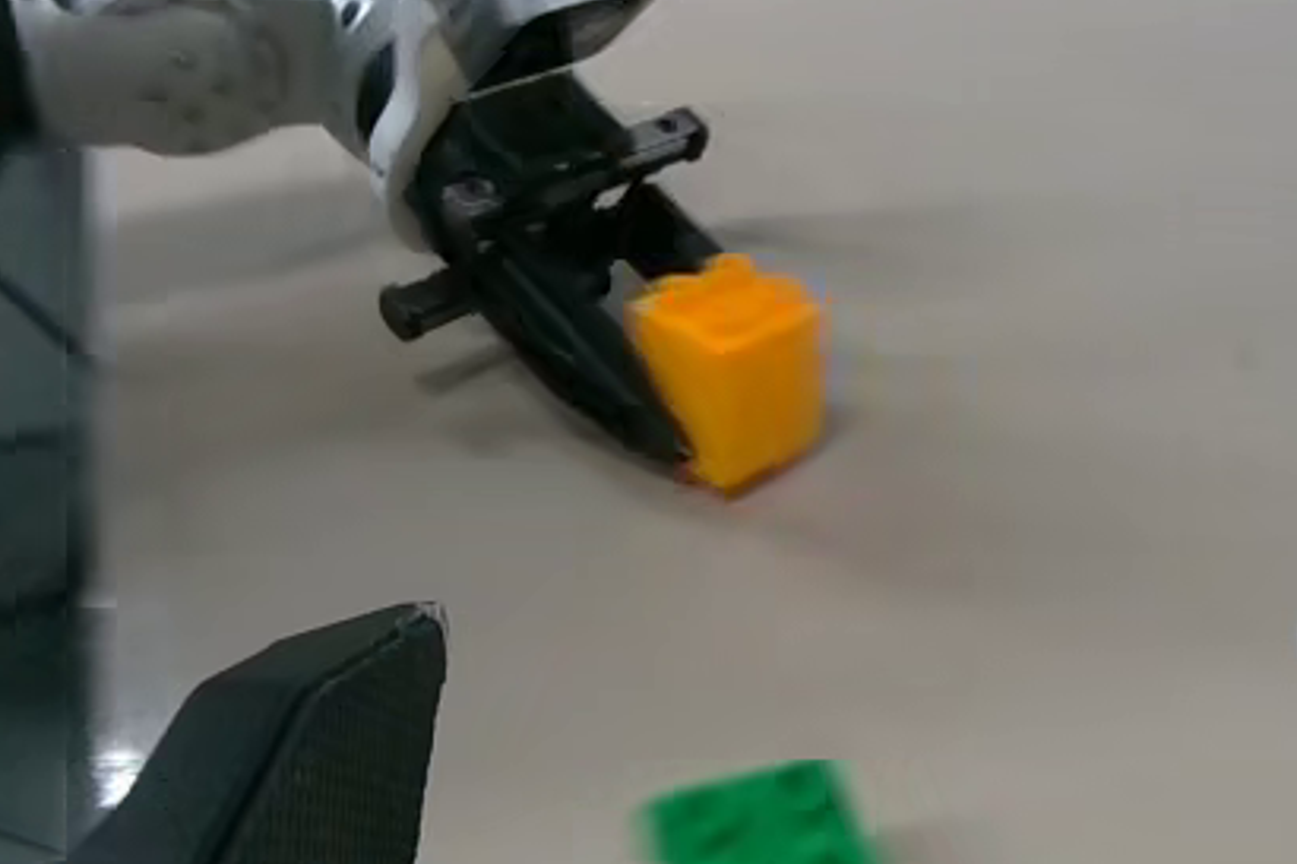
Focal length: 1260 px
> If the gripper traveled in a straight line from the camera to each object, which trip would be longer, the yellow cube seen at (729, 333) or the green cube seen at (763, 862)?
the yellow cube
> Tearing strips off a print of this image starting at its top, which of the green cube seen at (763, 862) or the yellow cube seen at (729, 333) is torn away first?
the yellow cube
